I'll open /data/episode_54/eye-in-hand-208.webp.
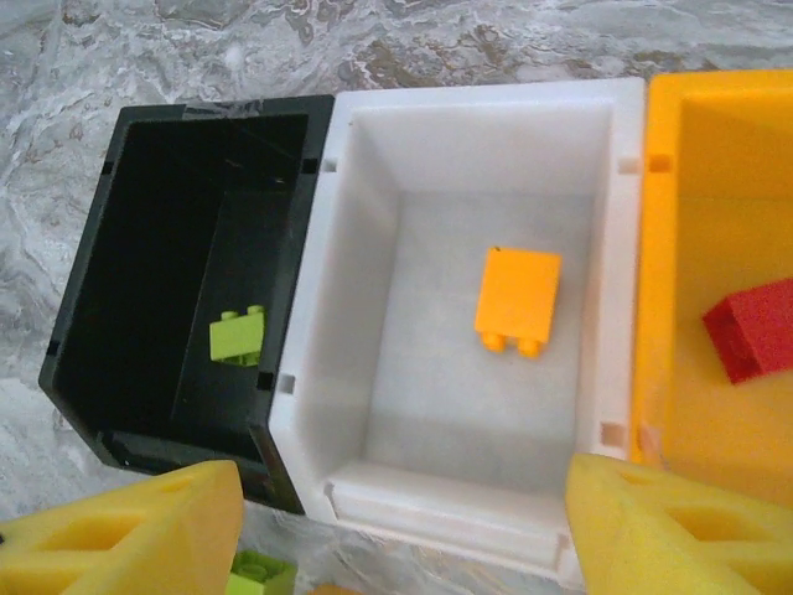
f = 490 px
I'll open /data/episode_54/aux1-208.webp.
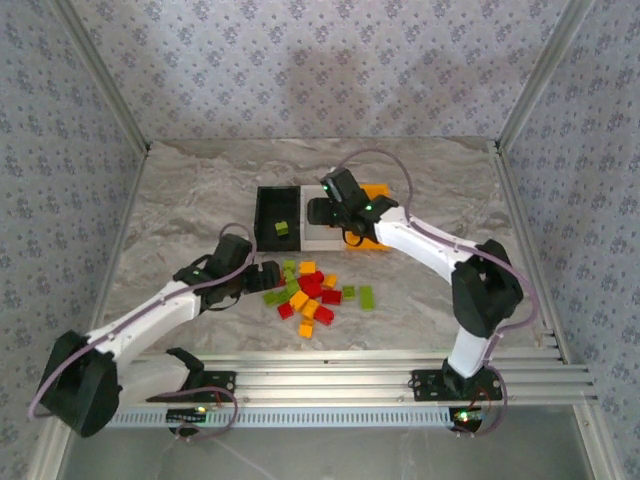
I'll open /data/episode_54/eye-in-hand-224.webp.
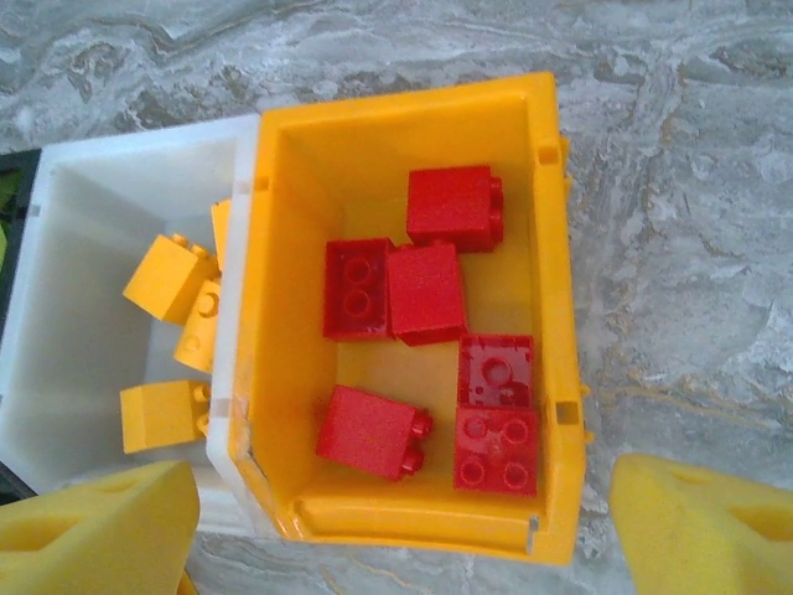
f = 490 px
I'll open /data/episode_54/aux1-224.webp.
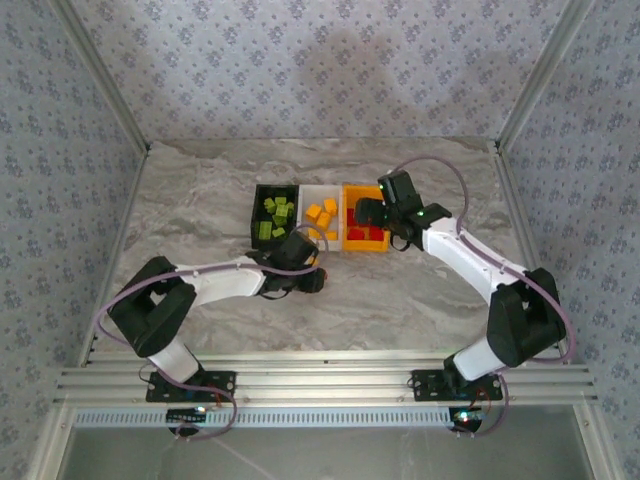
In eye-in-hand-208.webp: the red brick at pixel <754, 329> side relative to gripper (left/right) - right
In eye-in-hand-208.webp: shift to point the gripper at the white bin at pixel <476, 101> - right: 3.0cm / up: 6.1cm
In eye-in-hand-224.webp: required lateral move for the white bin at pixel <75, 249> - left
